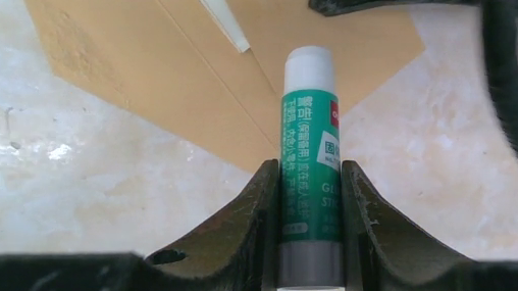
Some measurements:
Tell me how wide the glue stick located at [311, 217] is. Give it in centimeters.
1.7 cm
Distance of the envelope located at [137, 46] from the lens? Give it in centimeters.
22.1 cm
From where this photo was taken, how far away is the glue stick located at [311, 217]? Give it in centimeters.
12.0 cm
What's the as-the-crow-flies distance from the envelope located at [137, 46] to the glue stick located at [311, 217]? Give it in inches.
5.9 in
